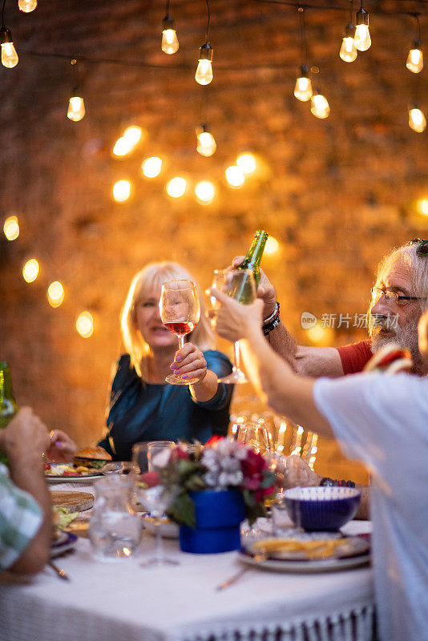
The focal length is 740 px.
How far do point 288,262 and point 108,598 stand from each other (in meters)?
3.12

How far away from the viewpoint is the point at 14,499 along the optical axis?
1.22 metres

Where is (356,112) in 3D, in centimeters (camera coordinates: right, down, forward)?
(77, -112, 398)

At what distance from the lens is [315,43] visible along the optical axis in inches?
161

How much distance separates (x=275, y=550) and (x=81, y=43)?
418cm

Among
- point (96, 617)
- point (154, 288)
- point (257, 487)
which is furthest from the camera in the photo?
point (154, 288)

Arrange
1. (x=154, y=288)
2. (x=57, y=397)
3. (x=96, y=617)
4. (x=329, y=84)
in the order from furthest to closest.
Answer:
(x=57, y=397) > (x=329, y=84) > (x=154, y=288) > (x=96, y=617)

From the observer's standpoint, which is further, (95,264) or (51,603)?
(95,264)

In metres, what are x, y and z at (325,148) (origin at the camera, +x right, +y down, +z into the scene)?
(0.61, -0.94, 4.05)

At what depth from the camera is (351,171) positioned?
398 cm

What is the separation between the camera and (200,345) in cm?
285

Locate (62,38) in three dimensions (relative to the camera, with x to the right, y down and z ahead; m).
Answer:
(-0.98, -1.83, 4.80)

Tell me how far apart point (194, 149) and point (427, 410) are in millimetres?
3530

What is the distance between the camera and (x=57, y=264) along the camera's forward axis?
476 centimetres

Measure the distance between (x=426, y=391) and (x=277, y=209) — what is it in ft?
10.3

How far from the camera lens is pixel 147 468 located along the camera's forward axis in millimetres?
1396

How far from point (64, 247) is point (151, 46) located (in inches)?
53.4

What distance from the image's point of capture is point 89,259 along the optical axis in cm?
468

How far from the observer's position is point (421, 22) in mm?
3842

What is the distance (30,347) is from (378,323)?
10.0 ft

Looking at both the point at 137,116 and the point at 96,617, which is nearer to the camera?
the point at 96,617

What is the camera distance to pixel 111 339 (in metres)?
4.58
